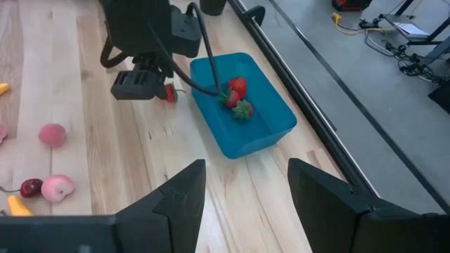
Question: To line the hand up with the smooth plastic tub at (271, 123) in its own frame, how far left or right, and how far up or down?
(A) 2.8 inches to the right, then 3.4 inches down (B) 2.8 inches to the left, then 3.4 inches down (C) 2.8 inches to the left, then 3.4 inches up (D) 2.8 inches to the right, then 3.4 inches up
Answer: (A) 2.8 inches to the right, then 3.4 inches down

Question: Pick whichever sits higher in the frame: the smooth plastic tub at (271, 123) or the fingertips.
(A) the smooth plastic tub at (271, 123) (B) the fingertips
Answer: (A) the smooth plastic tub at (271, 123)

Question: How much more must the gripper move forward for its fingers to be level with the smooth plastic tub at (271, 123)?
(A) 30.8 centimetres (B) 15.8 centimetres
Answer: (A) 30.8 centimetres

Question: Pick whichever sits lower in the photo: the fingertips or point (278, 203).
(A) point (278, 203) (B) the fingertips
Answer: (A) point (278, 203)

